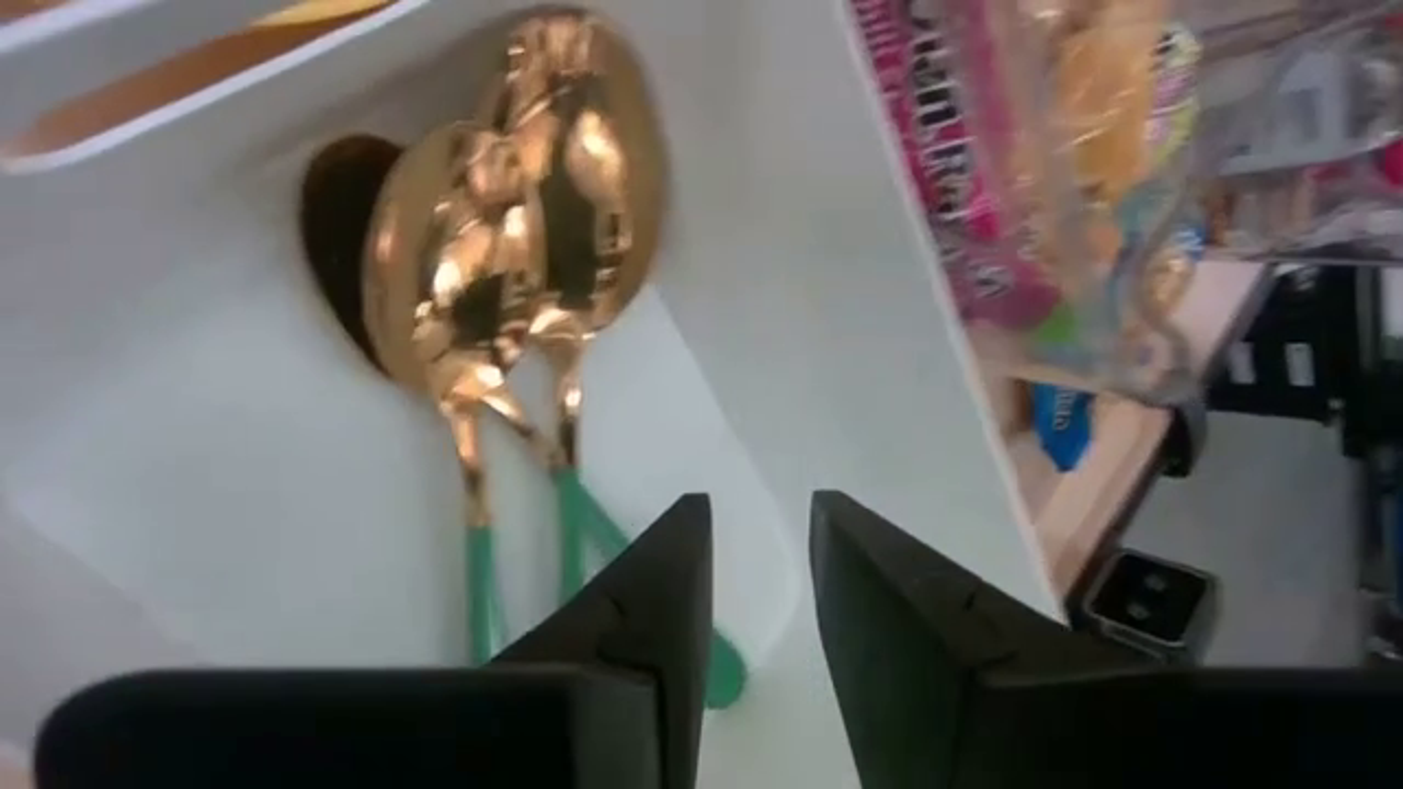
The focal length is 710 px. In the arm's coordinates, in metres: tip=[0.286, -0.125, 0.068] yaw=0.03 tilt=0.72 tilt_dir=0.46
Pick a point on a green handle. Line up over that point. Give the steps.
Green handle: at (586, 518)
Where the gripper would land: (543, 462)
Error right in the image ≈ 0.012 m
Error up in the image ≈ -0.015 m
Image right, in the arm's axes = (cos(yaw), sin(yaw)) = (cos(0.03), sin(0.03)) = (1.000, 0.030)
Image up, in the arm's axes = (-sin(yaw), cos(yaw)) = (-0.030, 1.000)
Move = error right × image right + error up × image up = 0.012 × (1.000, 0.030) + (-0.015) × (-0.030, 1.000) = (0.012, -0.015) m
New position = tip + move = (0.286, -0.125) + (0.012, -0.015) = (0.298, -0.140) m
Distance to move = √(0.012² + (-0.015)²) = 0.019 m
Lined up before moving (within 0.02 m)? 0.019 < 0.02, so yes
